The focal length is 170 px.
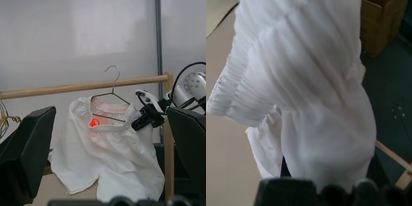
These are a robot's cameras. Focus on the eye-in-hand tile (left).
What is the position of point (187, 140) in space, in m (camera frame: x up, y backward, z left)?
(-0.019, -0.086, -0.042)

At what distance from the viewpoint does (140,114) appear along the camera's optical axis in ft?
1.753

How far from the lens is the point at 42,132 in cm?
8.0

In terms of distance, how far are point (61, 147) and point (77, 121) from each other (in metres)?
0.125

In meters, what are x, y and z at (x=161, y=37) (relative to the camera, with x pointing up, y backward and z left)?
(0.461, -1.198, -0.411)

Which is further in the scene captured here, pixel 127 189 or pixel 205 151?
pixel 127 189

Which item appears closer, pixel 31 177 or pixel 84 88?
pixel 31 177

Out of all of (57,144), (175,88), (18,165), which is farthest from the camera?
(57,144)

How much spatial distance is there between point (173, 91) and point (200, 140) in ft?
1.369

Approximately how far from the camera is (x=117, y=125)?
54.8 centimetres

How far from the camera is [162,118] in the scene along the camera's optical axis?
1.594ft

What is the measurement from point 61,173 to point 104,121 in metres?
0.246

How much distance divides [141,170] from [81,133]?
23.3 centimetres

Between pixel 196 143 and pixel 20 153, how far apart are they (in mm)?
75

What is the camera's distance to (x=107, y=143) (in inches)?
22.78

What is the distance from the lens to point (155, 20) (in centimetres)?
119.0

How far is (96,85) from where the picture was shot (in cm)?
65.9

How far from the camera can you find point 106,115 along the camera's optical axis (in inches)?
22.02

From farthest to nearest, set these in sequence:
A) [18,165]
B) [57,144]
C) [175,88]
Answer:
[57,144] → [175,88] → [18,165]

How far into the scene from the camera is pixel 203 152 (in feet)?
0.242

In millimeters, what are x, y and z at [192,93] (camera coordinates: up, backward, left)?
(24, -421, -218)

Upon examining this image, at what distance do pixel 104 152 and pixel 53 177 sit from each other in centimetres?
21.4

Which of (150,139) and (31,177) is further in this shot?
(150,139)
